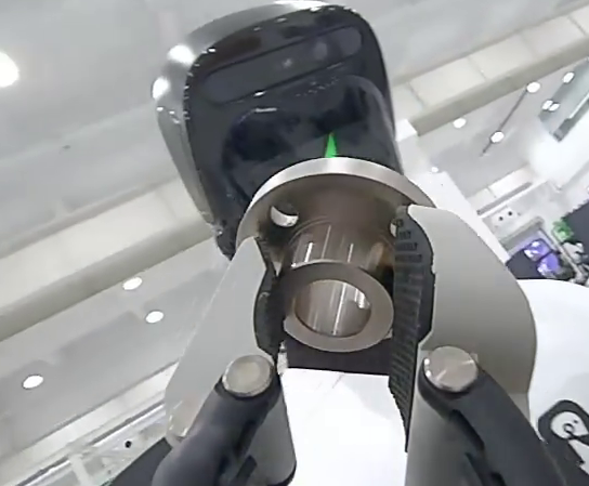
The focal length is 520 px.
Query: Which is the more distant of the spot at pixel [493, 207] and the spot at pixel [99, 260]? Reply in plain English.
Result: Between the spot at pixel [493, 207] and the spot at pixel [99, 260], the more distant from the lens is the spot at pixel [493, 207].
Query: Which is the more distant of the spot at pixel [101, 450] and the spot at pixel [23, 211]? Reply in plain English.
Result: Between the spot at pixel [101, 450] and the spot at pixel [23, 211], the more distant from the lens is the spot at pixel [101, 450].
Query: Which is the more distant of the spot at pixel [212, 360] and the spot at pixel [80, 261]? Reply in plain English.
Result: Between the spot at pixel [212, 360] and the spot at pixel [80, 261], the more distant from the lens is the spot at pixel [80, 261].
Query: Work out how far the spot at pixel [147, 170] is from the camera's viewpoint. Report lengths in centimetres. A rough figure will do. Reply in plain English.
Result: The scene depth at the spot at pixel [147, 170] is 519 centimetres.
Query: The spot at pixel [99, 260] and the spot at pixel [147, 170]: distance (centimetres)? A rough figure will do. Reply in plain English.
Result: From the spot at pixel [99, 260] to the spot at pixel [147, 170] it is 95 centimetres.
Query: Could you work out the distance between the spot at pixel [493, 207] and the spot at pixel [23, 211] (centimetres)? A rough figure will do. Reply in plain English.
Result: The distance from the spot at pixel [493, 207] to the spot at pixel [23, 211] is 484 centimetres.
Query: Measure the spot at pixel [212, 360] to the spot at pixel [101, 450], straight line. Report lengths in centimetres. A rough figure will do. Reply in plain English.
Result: The vector from the spot at pixel [212, 360] to the spot at pixel [101, 450] has a length of 708 centimetres.
